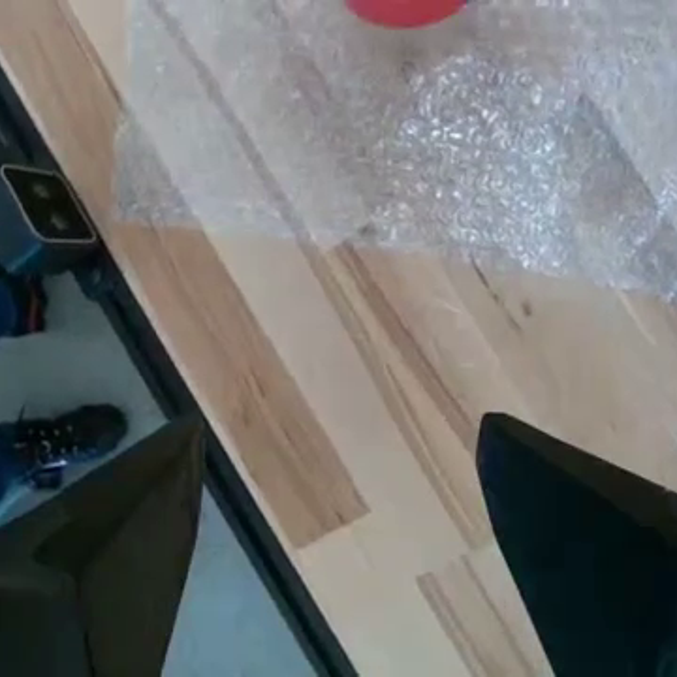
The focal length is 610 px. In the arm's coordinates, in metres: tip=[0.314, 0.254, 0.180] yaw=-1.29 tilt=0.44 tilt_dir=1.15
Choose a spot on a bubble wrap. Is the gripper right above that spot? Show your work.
Bubble wrap: pixel (553, 138)
Where the gripper would land: (447, 352)
Error right in the image ~ 0.042 m
Error up in the image ~ 0.092 m
Image right, in the arm's axes = (cos(yaw), sin(yaw)) = (cos(-1.29), sin(-1.29)) = (0.277, -0.961)
Image up, in the arm's axes = (-sin(yaw), cos(yaw)) = (0.961, 0.277)
Move = error right * image right + error up * image up = 0.042 * (0.277, -0.961) + 0.092 * (0.961, 0.277) = (0.100, -0.015) m
New position = tip + move = (0.314, 0.254) + (0.100, -0.015) = (0.414, 0.239) m
Distance to move = sqrt(0.100**2 + (-0.015)**2) = 0.101 m
Lined up (within 0.02 m)? 0.101 >= 0.02, so no
